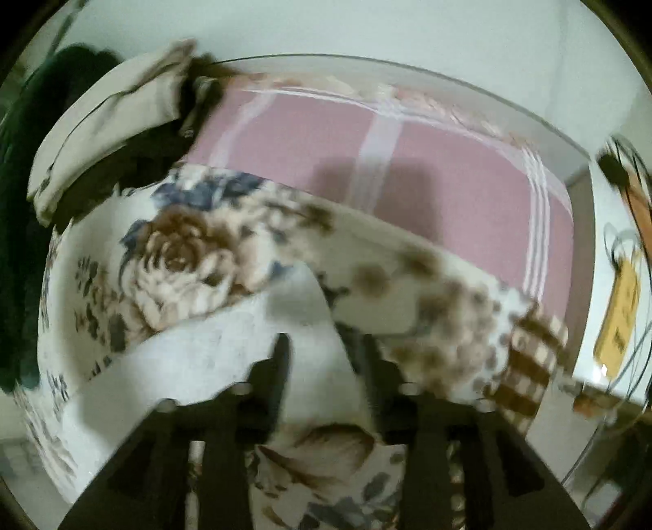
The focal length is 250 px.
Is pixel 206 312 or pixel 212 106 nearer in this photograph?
pixel 206 312

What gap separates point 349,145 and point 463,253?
5.01 inches

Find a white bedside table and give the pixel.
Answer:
(608, 284)

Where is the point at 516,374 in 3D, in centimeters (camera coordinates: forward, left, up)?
(13.6, -14.1, -7.3)

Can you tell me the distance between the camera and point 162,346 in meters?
0.188

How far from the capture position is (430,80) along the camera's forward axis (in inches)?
6.78

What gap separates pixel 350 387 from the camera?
159mm

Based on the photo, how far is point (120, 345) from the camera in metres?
0.198

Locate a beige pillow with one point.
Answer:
(109, 122)

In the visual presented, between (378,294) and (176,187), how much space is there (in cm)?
22.7

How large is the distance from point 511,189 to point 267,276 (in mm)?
213

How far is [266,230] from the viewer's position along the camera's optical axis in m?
0.191

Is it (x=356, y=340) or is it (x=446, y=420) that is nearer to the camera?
(x=446, y=420)

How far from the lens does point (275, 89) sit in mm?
227

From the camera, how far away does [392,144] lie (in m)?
0.186

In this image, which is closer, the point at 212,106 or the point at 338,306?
the point at 338,306

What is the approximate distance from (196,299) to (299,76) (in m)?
0.271

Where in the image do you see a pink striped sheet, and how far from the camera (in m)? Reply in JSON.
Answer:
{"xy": [407, 162], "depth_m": 0.180}

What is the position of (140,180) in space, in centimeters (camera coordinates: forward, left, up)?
(21.5, 21.3, 10.9)

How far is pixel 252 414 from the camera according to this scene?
72 mm
